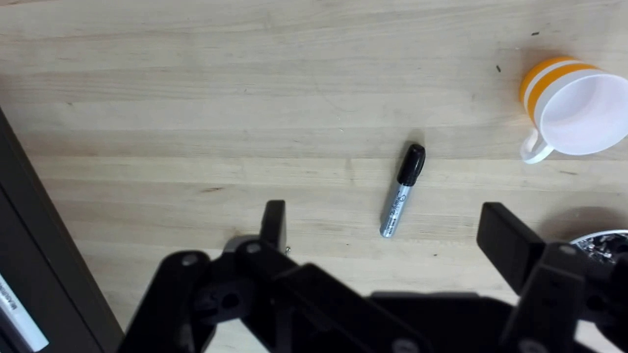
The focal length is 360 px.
Question: the depth at the worktop at <196, 123>, in cm? Round it.
Answer: approx. 48cm

Question: What is the distance between the camera and the orange-banded mug at <569, 110>, in cm? Round it.
Answer: approx. 32cm

Question: distance camera the black-capped marker at <404, 190>
Measure in cm. Round it.
Answer: approx. 45cm

